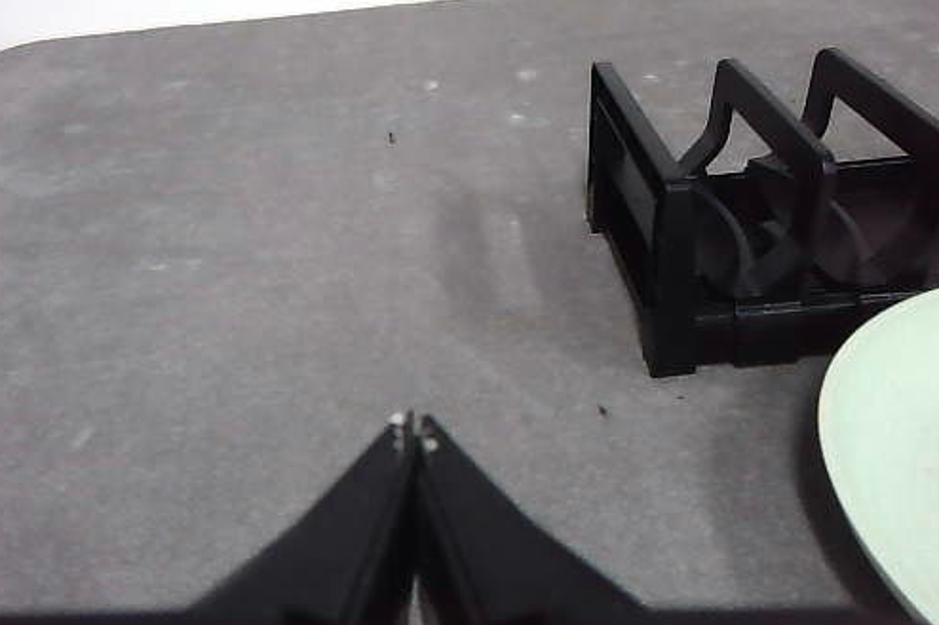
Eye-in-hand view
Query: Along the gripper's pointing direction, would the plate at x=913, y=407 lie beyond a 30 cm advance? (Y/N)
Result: N.
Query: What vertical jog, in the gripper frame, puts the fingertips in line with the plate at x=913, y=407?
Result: Down 7.3 cm.
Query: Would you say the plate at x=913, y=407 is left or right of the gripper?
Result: Right.
